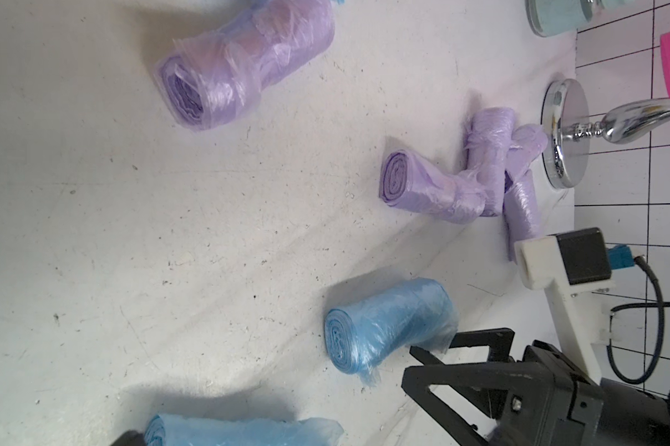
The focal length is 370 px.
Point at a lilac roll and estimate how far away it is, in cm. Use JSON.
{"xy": [219, 69], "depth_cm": 16.4}
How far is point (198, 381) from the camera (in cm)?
20.1
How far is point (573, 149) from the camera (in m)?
0.520
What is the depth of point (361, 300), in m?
0.283
